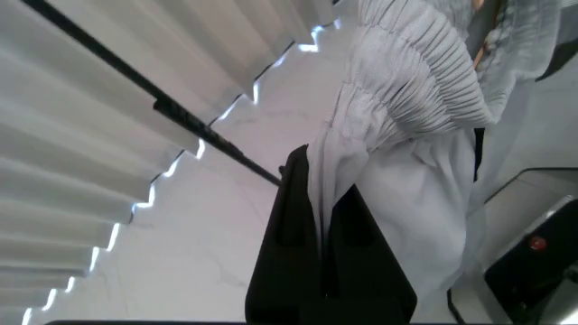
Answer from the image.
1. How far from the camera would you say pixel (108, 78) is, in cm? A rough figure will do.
112
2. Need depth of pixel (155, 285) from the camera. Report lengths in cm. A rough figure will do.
134
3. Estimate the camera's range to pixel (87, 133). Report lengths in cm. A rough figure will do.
120
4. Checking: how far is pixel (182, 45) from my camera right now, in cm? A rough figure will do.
120
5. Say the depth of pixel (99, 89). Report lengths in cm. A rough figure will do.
112
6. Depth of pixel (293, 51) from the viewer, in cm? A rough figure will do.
151
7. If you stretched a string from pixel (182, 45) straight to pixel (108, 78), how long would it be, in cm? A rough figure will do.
31
